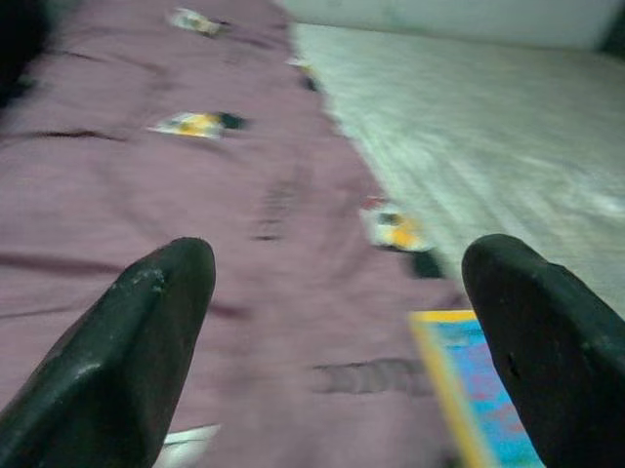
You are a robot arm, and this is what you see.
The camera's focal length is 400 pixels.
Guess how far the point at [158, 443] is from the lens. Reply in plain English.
From the viewpoint of this photo, the point at [158, 443] is 7.2 centimeters away.
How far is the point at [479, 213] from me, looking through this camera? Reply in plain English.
Measured from the camera, the point at [479, 213] is 53.0 centimeters away.
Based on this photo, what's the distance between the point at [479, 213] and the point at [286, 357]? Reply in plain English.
From the point at [479, 213] to the point at [286, 357] it is 39.5 centimeters.
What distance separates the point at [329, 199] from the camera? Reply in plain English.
Along the camera's viewing axis, the point at [329, 199] is 45.7 centimeters out.
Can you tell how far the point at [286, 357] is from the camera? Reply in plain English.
Looking through the camera, the point at [286, 357] is about 23.0 centimeters away.
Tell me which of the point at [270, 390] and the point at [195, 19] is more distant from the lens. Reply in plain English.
Of the point at [270, 390] and the point at [195, 19], the more distant from the viewpoint is the point at [195, 19].
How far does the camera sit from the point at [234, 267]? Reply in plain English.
In camera coordinates, the point at [234, 267] has a depth of 36.3 centimeters.
